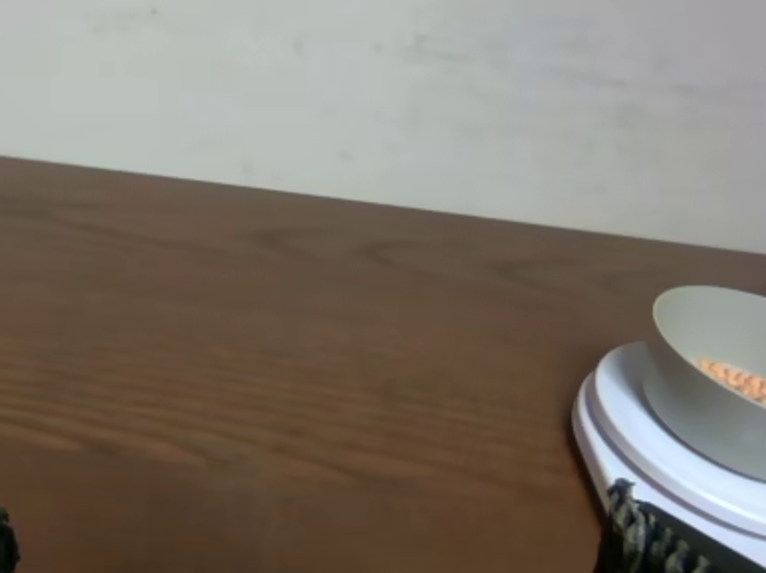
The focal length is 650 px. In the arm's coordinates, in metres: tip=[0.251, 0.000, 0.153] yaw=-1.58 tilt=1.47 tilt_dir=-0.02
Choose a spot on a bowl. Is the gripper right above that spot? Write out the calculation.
Bowl: pixel (727, 326)
Spot straight below the gripper: below the picture
Gap right in the picture ≈ 0.248 m
Gap up in the picture ≈ 0.239 m
Picture right, in the arm's axes = (cos(yaw), sin(yaw)) = (cos(-1.58), sin(-1.58)) = (-0.009, -1.000)
Picture up, in the arm's axes = (-sin(yaw), cos(yaw)) = (1.000, -0.009)
Move = gap right · picture right + gap up · picture up = 0.248 · (-0.009, -1.000) + 0.239 · (1.000, -0.009) = (0.237, -0.250) m
New position = tip + move = (0.251, 0.000) + (0.237, -0.250) = (0.488, -0.250) m
Distance to move = √(0.237² + (-0.250)²) = 0.344 m
Lined up (within 0.02 m)? 0.344 ≥ 0.02, so no
